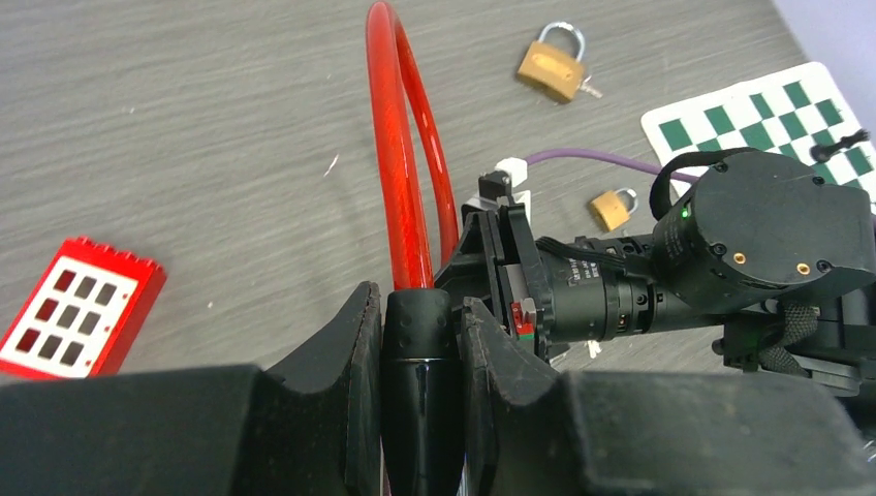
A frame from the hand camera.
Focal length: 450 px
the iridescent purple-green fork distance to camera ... Iridescent purple-green fork not visible
the red brick distance from viewpoint ... 0.311 m
the smaller brass padlock range from camera ... 0.462 m
